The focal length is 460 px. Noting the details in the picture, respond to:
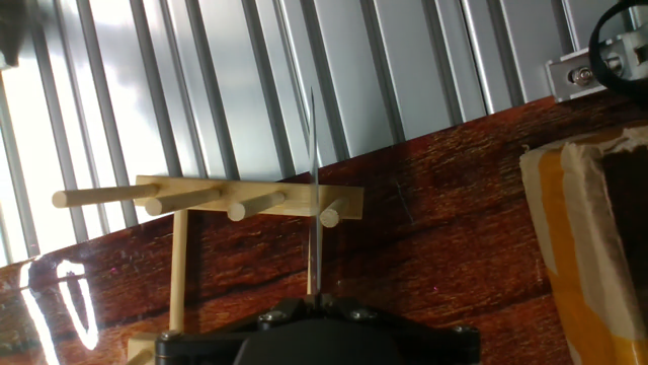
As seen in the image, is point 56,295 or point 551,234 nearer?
point 551,234

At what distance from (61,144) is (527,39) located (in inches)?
13.23

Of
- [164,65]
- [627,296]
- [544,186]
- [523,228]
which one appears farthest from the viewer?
[164,65]

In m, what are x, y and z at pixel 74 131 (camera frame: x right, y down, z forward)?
(-0.185, -0.035, 0.337)

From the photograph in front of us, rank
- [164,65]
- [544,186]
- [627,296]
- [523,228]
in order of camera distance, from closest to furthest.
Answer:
[627,296]
[544,186]
[523,228]
[164,65]

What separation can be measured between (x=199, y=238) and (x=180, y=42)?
141 mm

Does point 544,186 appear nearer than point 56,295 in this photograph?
Yes

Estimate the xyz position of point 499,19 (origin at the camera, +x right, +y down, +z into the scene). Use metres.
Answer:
(0.115, -0.106, 0.307)

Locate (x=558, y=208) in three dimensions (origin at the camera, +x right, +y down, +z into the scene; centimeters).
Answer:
(11.6, 1.5, 23.0)

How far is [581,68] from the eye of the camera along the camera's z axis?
291mm

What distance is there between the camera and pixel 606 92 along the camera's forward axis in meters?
0.30

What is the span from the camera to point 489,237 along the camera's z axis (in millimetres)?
304

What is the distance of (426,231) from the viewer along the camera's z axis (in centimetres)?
30.9

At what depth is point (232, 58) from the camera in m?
0.33

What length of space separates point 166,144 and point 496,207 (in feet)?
0.77

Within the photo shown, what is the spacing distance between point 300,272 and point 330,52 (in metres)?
0.15

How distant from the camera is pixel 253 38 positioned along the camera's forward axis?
1.063 feet

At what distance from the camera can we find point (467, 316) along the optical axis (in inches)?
12.03

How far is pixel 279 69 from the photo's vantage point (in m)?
0.32

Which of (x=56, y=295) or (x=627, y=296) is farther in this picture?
(x=56, y=295)

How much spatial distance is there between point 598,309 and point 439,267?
11.9 cm

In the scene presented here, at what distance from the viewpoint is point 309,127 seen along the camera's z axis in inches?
12.56

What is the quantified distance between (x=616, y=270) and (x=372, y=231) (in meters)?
0.16
